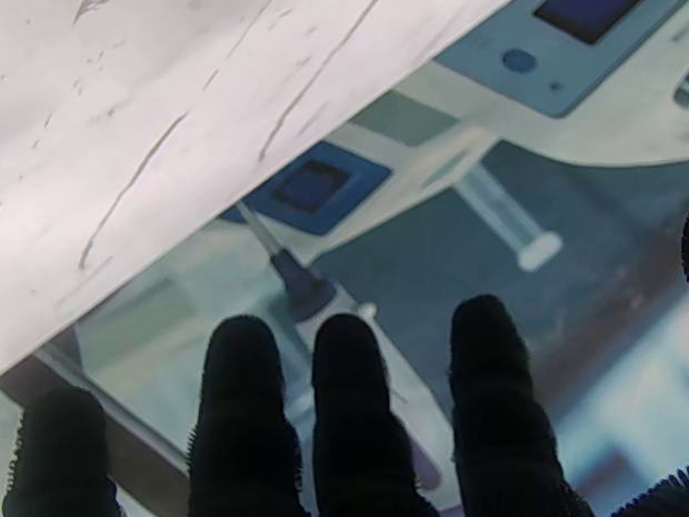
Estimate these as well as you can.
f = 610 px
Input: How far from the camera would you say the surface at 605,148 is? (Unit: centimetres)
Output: 48.7
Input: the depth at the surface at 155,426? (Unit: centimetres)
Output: 49.2
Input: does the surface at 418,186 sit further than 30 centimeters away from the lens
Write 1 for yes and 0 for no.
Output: 1
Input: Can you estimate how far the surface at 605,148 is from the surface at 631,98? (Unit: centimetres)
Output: 5.1
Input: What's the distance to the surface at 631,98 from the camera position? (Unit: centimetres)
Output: 49.2
